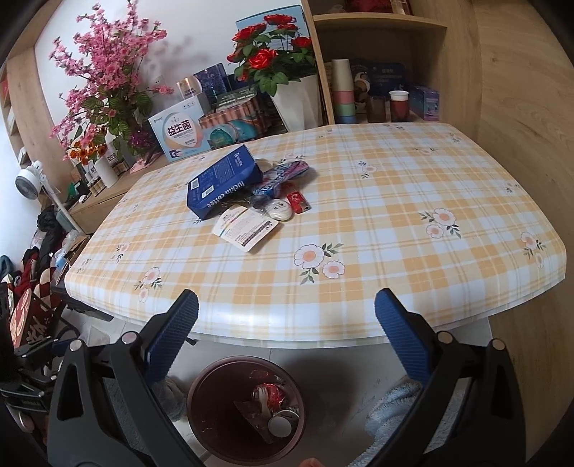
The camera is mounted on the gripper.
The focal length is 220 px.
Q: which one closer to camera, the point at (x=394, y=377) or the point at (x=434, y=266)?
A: point at (x=434, y=266)
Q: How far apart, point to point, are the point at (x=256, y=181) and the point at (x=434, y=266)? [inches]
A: 12.3
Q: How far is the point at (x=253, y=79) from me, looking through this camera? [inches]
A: 22.3
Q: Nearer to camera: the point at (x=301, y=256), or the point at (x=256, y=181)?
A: point at (x=301, y=256)
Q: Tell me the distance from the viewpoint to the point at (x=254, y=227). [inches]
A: 12.8
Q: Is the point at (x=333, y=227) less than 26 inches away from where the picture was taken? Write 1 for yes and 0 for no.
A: 1
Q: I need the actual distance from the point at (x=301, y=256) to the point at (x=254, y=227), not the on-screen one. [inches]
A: 3.4
